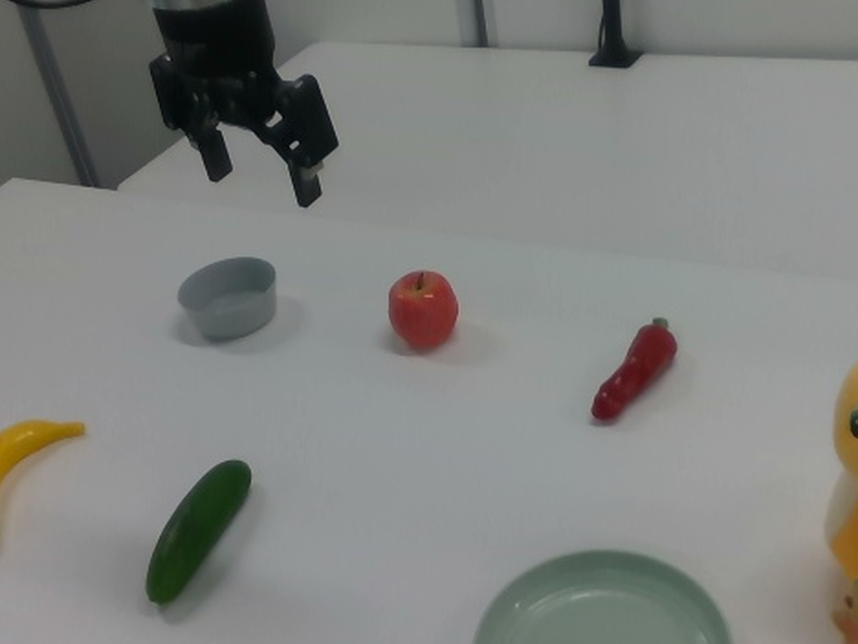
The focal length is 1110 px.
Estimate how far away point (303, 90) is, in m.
0.771
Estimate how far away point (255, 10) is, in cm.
75.7
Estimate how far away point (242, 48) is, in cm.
75.7
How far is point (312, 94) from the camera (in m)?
0.778
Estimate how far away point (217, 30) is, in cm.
74.3
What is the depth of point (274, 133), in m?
0.797
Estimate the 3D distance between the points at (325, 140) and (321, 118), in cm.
1.8
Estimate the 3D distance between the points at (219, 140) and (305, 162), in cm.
10.3
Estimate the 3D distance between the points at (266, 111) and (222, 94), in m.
0.037
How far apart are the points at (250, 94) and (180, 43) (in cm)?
6.1
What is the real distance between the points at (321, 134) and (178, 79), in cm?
12.4
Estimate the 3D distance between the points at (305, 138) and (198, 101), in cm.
9.2
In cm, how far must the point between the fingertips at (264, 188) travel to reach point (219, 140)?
5.3
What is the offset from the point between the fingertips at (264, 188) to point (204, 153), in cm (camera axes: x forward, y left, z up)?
-0.3, 4.6, 2.7
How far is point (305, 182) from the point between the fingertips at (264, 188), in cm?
5.7
